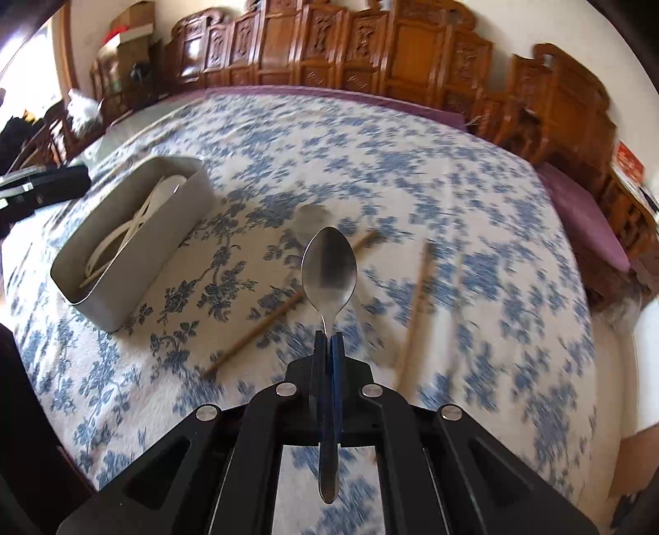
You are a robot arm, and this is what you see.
Am I right that point (314, 131) is closer to the camera than the spoon near (328, 268), or not?
(A) Yes
(B) No
(B) No
What distance separates point (314, 131) from the spoon near (328, 268)?
(A) 25.6 in
(B) 14.5 in
(C) 45.1 in
(D) 79.5 in
(B) 14.5 in
please estimate depth for point (294, 375)
(A) 13.9 in
(B) 8.9 in
(C) 3.6 in
(D) 5.7 in
(C) 3.6 in
how far away is point (433, 317) from point (382, 228)
(A) 8.0 in
(B) 4.2 in
(B) 4.2 in
Give me the range from the camera to point (382, 228).
(A) 21.2 in
(B) 14.6 in
(C) 10.1 in
(C) 10.1 in
how far away is point (456, 392) from the camera in this shot
(A) 6.4 in
(B) 3.0 in
(A) 6.4 in
What's the depth to point (224, 393)?
(A) 13.0 in
(B) 6.2 in
(C) 1.4 in
(D) 3.0 in
(B) 6.2 in
I need to know which of point (369, 391) and point (433, 317) is farther from the camera.
(A) point (433, 317)
(B) point (369, 391)
(A) point (433, 317)
